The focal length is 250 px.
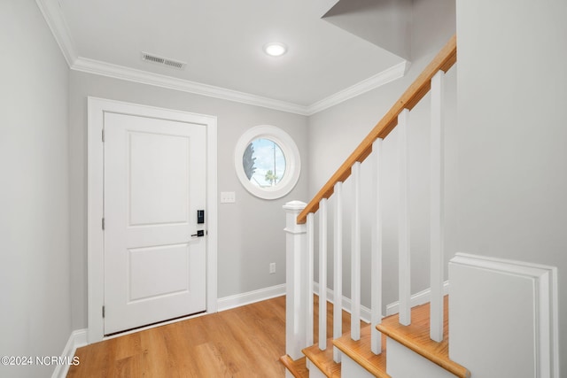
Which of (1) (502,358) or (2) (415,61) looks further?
(2) (415,61)

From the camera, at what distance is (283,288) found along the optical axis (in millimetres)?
3008

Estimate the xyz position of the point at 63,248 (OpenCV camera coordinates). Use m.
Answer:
(-1.59, 0.43, 1.77)

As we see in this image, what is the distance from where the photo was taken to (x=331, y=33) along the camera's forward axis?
1.70 metres

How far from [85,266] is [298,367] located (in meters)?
1.86

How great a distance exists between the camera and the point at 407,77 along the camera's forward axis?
2090 mm

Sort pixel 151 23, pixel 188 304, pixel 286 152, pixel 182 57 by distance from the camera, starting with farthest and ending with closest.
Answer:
pixel 286 152 > pixel 188 304 > pixel 182 57 > pixel 151 23

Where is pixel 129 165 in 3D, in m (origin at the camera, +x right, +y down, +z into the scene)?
(-1.38, -0.21, 2.20)

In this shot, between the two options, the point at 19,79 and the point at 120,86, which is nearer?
the point at 19,79

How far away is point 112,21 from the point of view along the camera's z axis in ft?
5.18

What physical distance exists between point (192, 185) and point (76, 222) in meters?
0.95

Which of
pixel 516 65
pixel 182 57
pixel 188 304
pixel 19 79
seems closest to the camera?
pixel 516 65

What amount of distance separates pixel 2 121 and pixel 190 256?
1.75 meters

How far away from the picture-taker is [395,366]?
0.91 metres

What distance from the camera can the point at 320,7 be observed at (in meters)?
1.47

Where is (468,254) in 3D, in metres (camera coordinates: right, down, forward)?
(0.52, 0.18, 0.69)

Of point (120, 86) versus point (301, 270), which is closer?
point (301, 270)

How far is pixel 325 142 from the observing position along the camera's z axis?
2971 millimetres

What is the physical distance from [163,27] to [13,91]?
934mm

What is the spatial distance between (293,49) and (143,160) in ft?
5.34

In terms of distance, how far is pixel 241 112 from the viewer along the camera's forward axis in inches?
109

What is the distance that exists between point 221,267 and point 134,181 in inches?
47.8

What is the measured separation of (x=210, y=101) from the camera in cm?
258
